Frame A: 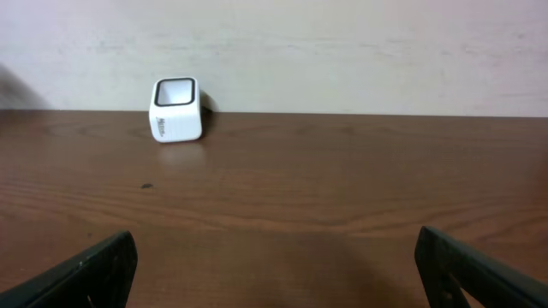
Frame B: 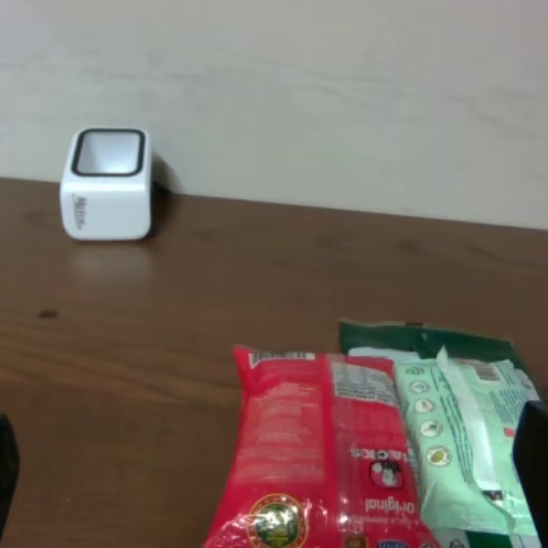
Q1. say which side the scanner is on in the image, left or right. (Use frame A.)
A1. left

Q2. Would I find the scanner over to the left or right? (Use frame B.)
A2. left

